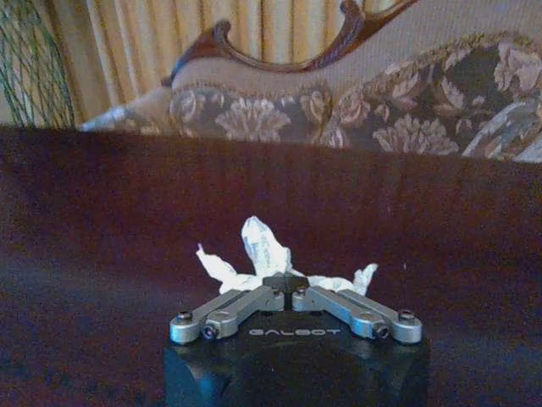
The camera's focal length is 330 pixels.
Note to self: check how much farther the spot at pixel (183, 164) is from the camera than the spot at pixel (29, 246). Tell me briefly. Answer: Something like 14.0 centimetres.
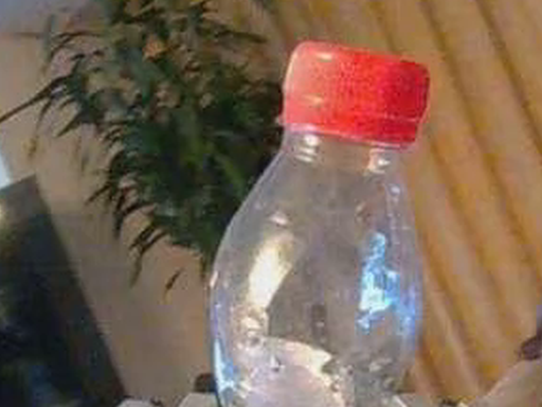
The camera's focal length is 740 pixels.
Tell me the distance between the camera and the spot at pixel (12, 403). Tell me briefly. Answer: I'd estimate 234.5 centimetres.
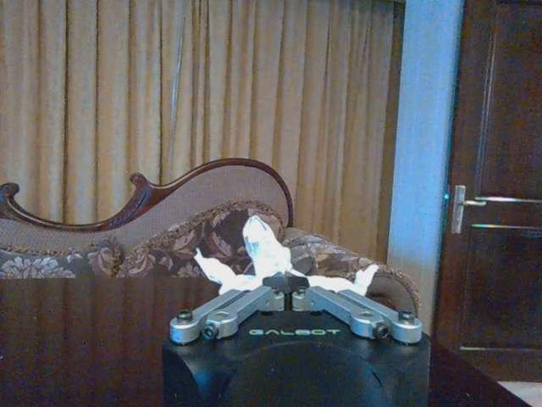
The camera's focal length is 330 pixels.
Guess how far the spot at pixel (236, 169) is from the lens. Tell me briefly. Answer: 173.9 centimetres from the camera.
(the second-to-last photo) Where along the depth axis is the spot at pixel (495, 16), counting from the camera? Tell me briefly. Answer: That's 224.3 centimetres.
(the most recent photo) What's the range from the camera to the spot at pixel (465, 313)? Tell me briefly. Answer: It's 164.5 centimetres away.
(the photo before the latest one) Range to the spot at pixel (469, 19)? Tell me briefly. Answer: Depth: 229.7 centimetres.
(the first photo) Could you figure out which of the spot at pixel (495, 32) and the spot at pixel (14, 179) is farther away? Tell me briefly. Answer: Looks like the spot at pixel (495, 32).
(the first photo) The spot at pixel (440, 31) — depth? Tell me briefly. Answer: Depth: 128.3 centimetres.
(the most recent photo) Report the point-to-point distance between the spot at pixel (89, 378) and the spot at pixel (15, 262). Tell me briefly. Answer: Best guess: 132.9 centimetres.
